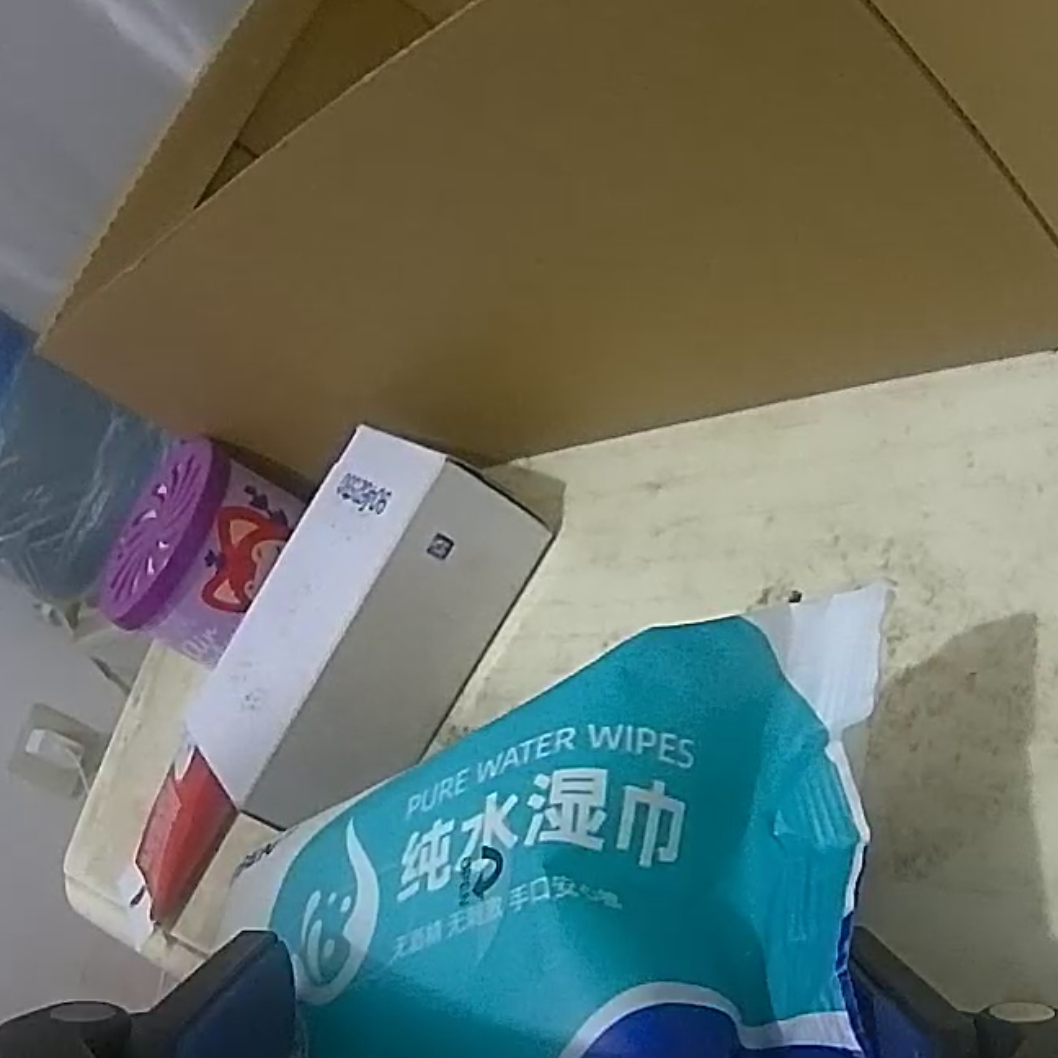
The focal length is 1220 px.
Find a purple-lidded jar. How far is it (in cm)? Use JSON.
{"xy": [193, 555], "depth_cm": 35.0}
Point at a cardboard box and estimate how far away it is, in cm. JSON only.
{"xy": [719, 61], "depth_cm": 16.1}
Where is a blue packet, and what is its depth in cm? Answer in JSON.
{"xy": [573, 946], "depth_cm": 11.4}
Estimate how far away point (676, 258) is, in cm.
21.4
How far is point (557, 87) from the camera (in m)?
0.176
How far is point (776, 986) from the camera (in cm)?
12.2
